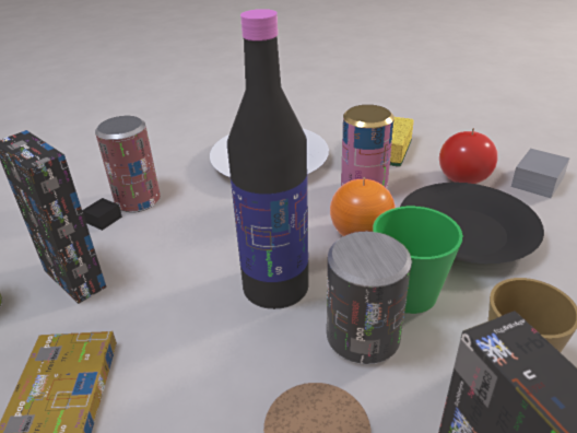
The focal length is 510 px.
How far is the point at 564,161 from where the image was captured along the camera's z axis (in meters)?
0.732

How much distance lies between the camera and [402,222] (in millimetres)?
565

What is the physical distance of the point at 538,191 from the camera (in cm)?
72.2

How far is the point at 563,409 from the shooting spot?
25.5cm

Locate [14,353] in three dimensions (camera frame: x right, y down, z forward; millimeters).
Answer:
(-280, 140, 520)

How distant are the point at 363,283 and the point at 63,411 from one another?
0.281m

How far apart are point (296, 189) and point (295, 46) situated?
0.912 m

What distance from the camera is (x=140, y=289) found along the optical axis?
593 mm

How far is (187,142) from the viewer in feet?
2.916

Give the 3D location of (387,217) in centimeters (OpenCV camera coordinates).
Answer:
(10.6, 0.0, 55.4)

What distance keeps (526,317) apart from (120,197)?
51.6cm

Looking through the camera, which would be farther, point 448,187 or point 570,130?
point 570,130

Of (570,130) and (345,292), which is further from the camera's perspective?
(570,130)

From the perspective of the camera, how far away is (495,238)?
642mm

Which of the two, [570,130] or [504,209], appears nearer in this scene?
[504,209]

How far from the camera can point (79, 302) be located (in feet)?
1.885

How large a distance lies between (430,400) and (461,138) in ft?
1.276
